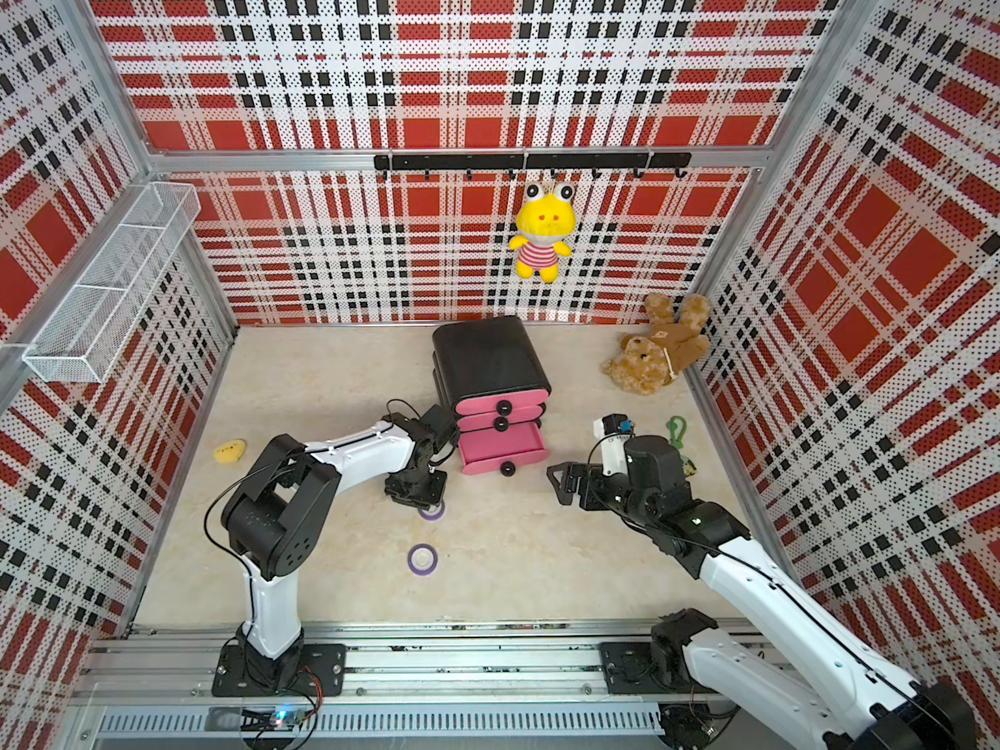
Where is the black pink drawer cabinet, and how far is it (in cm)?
(493, 381), 92.4 cm
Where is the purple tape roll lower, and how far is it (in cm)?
(422, 558), 86.6 cm
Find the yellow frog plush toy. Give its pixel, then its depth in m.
(544, 222), 0.937 m
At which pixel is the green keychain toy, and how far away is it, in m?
(677, 424), 1.046 m
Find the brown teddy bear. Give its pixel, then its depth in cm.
(642, 363), 104.4 cm
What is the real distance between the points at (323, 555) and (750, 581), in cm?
66.1
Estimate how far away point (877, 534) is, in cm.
72.9
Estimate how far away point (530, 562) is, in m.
0.870
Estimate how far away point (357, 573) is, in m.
0.852
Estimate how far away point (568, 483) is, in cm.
72.2
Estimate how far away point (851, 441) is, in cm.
77.0
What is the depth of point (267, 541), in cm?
49.6
